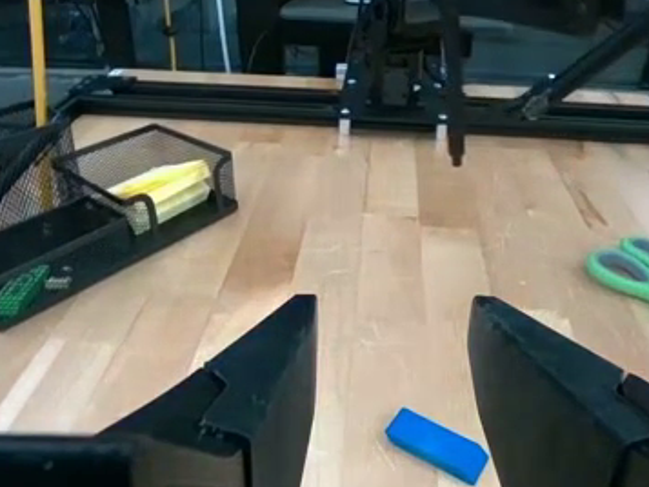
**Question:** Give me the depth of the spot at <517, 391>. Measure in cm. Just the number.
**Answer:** 8

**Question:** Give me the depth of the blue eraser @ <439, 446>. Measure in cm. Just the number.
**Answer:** 30

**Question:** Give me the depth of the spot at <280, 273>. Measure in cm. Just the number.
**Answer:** 43

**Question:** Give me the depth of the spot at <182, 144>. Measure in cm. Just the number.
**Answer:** 51

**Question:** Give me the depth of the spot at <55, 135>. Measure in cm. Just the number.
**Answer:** 42

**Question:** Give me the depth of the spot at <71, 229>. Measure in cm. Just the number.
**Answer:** 43

